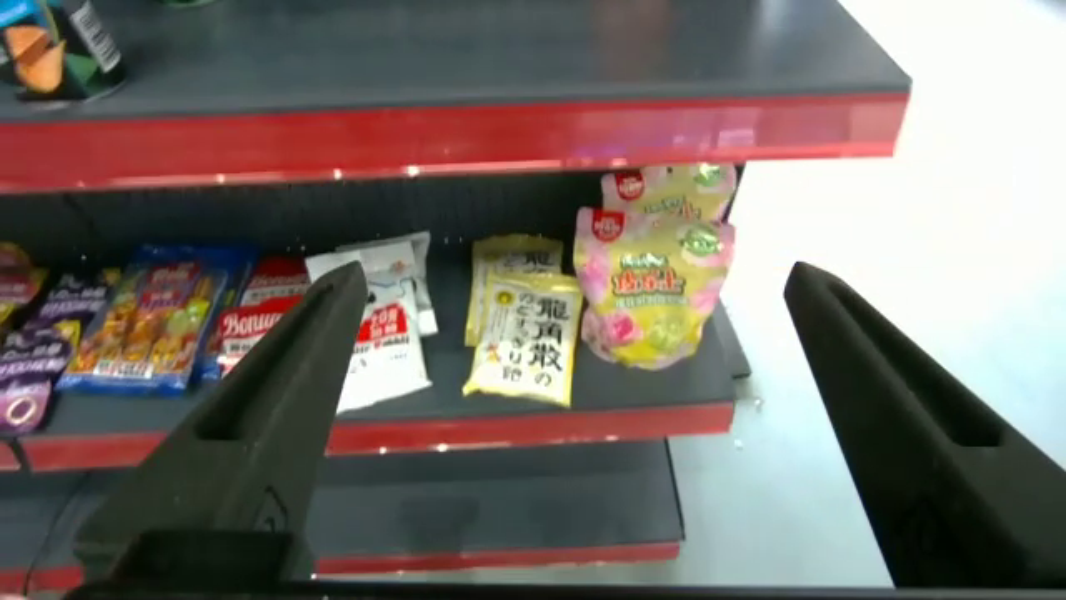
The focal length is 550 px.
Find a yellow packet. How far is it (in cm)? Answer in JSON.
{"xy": [523, 355], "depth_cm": 68.9}
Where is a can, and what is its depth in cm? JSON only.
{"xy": [60, 59], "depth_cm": 32.2}
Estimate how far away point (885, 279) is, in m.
1.407
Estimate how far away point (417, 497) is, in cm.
100.2
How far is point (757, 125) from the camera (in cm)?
34.6
